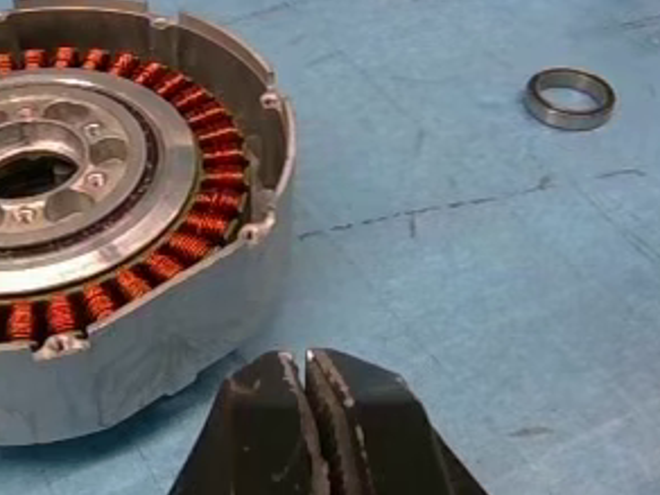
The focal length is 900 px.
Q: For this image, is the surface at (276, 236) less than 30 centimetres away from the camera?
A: yes
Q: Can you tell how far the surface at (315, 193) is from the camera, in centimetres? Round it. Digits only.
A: 20
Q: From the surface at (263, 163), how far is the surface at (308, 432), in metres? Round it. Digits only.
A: 0.10
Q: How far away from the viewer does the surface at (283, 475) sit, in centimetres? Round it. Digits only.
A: 7
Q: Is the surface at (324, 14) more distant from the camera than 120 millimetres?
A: yes
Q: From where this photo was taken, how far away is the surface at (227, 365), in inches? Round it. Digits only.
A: 6
